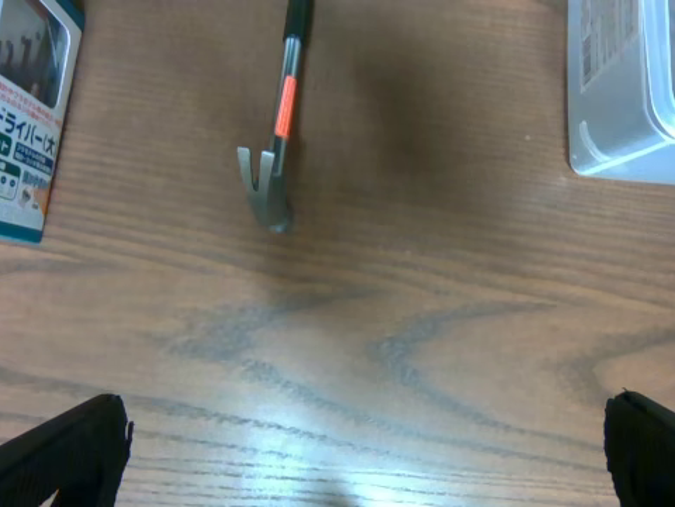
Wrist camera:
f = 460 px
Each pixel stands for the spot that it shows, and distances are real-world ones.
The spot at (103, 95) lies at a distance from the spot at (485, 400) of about 27.5 centimetres.
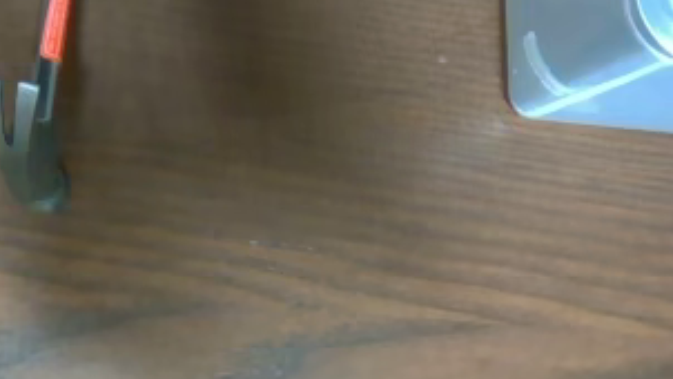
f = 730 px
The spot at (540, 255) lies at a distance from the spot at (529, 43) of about 7.7 centimetres.
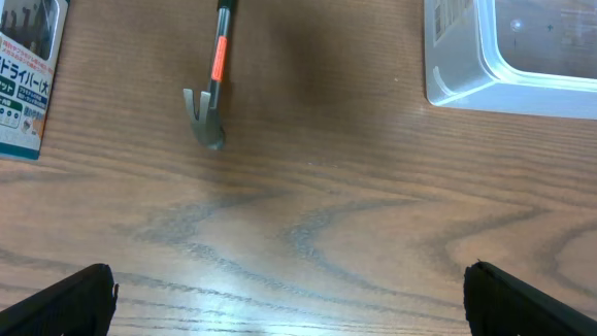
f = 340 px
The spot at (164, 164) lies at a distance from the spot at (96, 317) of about 18.1 centimetres.
